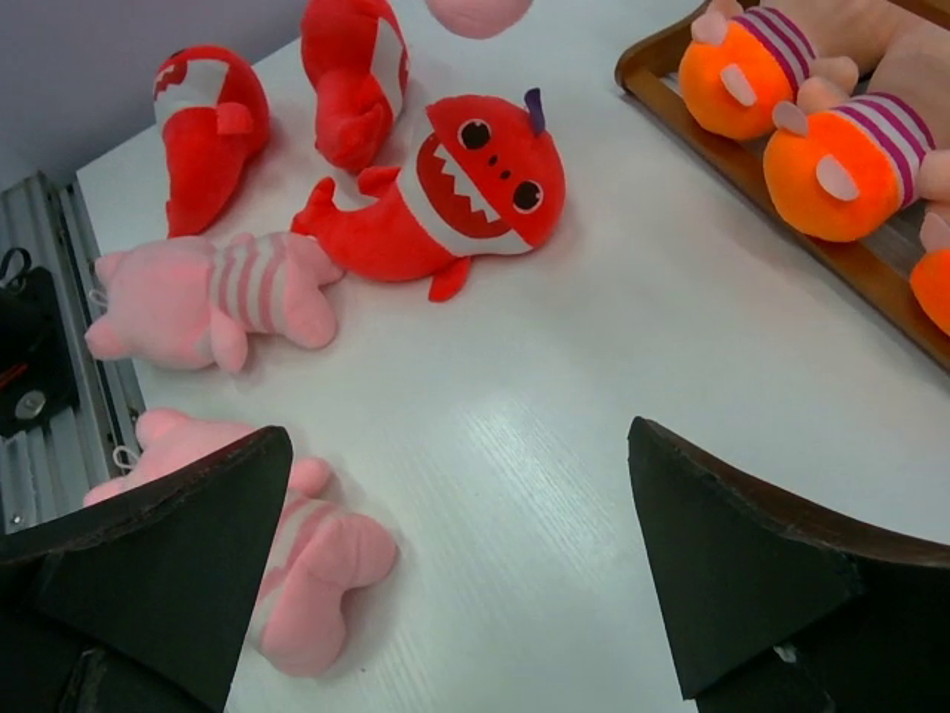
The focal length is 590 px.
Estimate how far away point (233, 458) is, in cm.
11.6
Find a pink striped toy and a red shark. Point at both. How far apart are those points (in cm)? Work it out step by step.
Pink striped toy: pixel (186, 297), depth ≈ 43.8 cm
Red shark: pixel (483, 189), depth ≈ 41.6 cm
Offset across the image ≈ 23.5 cm
Depth offset = 43.8 - 41.6 = 2.2 cm
Straight-line distance = √(offset across the image² + depth offset²) = √(23.5² + 2.2²) = 23.6 cm
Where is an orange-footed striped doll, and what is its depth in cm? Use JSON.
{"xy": [747, 63], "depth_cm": 39.6}
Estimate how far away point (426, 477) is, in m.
0.396
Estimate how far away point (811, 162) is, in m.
0.340
